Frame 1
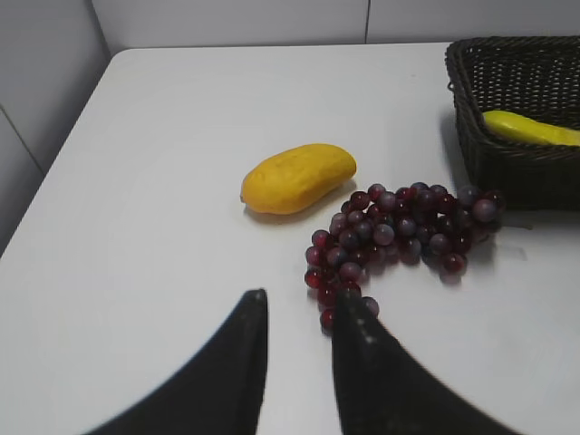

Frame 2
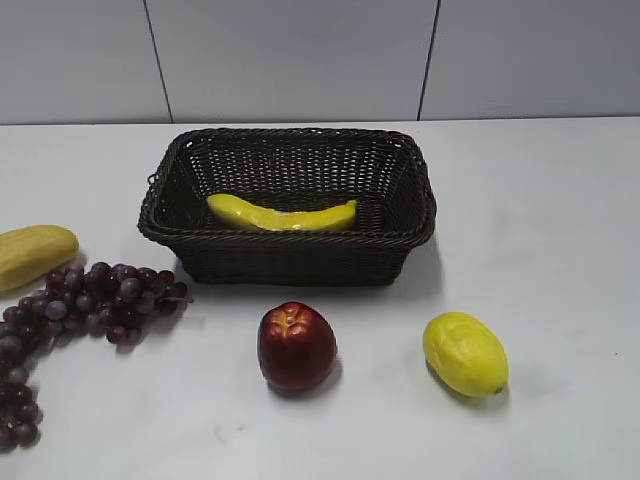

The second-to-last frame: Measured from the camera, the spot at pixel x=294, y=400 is 0.33 m away.
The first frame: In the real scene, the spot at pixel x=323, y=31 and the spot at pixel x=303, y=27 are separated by 0.03 m, point to point.
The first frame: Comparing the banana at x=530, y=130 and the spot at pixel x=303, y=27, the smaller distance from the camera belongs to the banana at x=530, y=130.
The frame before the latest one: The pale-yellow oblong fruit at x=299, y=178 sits 0.41 m from the camera.
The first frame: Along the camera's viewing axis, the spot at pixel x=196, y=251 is 0.41 m out.
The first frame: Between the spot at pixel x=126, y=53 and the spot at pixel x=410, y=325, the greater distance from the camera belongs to the spot at pixel x=126, y=53.
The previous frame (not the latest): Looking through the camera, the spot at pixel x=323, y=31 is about 0.68 m away.
